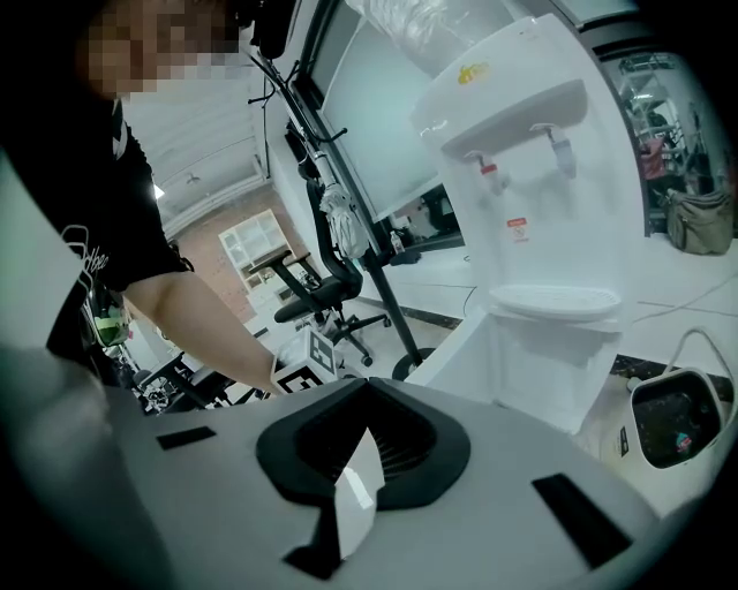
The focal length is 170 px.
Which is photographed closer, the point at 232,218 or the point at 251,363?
the point at 251,363

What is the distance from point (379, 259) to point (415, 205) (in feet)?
1.72

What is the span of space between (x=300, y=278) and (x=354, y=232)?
0.84 m

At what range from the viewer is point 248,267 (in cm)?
275.7

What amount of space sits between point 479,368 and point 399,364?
520 millimetres

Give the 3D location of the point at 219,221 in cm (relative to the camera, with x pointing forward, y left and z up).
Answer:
(250.2, 274.3, 133.9)

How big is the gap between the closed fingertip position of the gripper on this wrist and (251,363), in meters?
0.20

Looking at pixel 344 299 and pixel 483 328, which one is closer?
pixel 483 328

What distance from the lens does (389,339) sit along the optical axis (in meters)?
1.13

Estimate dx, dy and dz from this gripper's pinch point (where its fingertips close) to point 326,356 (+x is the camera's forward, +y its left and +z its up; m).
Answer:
(0.122, 0.051, -0.032)

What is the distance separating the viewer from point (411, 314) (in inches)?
47.43

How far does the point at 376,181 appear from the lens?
1313 millimetres

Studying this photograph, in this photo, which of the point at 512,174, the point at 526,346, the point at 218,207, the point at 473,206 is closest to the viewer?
the point at 512,174

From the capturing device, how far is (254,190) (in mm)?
2715

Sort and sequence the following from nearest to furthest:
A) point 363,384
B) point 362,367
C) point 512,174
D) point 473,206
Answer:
point 363,384
point 512,174
point 473,206
point 362,367

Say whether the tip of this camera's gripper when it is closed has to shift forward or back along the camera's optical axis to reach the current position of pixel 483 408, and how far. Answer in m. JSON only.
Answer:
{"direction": "back", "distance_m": 0.043}

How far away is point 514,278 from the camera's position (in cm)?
27.9

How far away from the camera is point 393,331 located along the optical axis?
1.19 metres

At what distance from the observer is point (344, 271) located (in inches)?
38.43

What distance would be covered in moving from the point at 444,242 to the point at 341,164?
121.7cm

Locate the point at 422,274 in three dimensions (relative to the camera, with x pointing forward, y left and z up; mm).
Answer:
(923, -289, 107)

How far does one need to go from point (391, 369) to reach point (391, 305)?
16.59 inches

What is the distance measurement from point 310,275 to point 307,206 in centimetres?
152.5

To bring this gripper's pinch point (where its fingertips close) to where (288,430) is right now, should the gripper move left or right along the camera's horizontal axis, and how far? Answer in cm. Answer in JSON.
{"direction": "left", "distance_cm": 2.3}

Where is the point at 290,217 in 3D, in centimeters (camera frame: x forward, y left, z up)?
(301.2, 150.5, 147.4)

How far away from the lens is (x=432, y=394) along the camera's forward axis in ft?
0.27

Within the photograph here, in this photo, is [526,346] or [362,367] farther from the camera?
[362,367]
